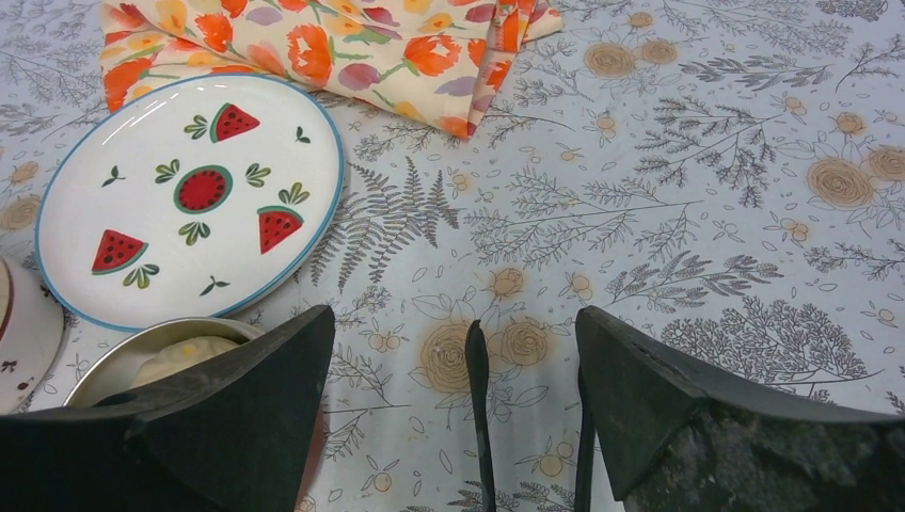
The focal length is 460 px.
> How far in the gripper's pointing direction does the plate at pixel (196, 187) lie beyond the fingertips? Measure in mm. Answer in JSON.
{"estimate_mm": 165}
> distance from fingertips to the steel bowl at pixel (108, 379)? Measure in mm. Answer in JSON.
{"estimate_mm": 192}
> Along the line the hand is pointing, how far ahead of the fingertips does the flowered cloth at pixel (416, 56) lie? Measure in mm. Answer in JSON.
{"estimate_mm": 227}
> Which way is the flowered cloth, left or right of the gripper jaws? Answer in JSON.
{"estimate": "left"}
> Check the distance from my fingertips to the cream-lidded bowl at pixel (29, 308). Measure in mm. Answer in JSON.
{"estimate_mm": 286}
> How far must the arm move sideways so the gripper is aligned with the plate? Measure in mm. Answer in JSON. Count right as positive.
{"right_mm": -183}
